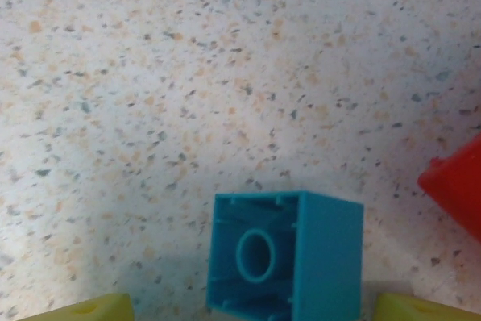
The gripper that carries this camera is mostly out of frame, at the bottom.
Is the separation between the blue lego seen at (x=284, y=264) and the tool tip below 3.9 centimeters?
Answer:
Yes
